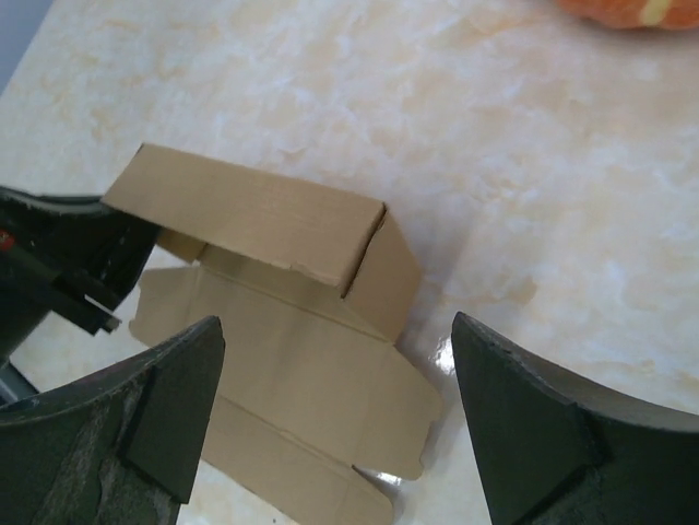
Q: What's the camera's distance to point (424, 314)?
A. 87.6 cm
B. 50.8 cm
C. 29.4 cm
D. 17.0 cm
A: C
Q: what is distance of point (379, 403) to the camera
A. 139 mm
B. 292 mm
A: B
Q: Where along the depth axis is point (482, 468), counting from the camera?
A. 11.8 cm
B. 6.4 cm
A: A
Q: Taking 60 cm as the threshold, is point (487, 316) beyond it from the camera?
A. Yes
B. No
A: B
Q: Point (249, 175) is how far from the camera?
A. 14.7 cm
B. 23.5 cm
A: B
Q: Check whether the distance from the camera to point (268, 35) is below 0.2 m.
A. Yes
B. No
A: B
